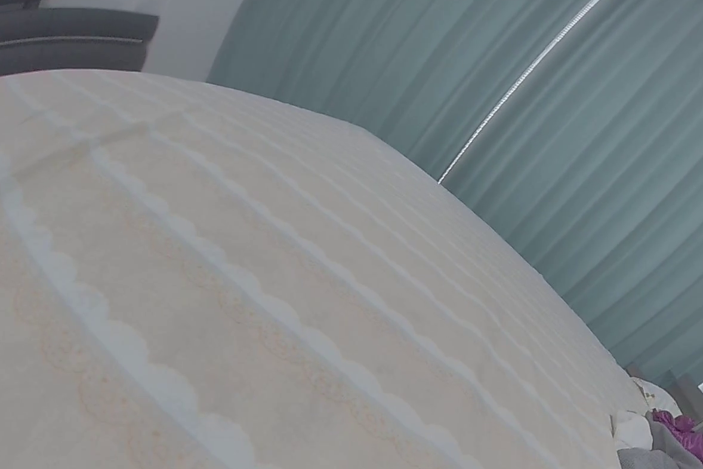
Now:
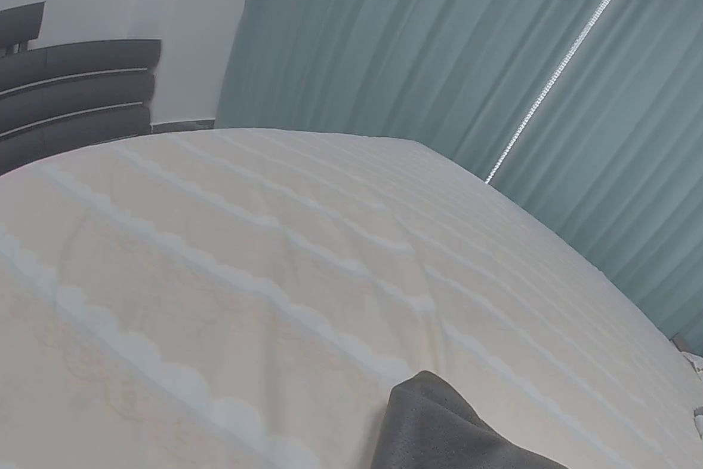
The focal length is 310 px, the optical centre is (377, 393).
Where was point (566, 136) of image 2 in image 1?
[525, 140]
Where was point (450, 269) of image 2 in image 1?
[194, 141]
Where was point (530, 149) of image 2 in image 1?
[487, 151]
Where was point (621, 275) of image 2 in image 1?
[574, 291]
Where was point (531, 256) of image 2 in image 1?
[398, 196]
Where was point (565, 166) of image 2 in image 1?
[522, 171]
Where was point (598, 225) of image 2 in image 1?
[552, 235]
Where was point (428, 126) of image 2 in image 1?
[390, 121]
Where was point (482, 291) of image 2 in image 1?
[216, 156]
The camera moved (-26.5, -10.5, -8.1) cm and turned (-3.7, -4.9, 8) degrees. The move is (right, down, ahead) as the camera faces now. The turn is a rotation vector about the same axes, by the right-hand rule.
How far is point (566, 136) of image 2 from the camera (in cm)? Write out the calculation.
Same point in image 1: (525, 140)
Lens distortion: too large to triangulate
Depth by eye ≈ 96.0 cm
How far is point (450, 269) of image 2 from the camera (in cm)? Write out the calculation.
Same point in image 1: (194, 141)
Lens distortion: too large to triangulate
Depth by eye ≈ 30.0 cm
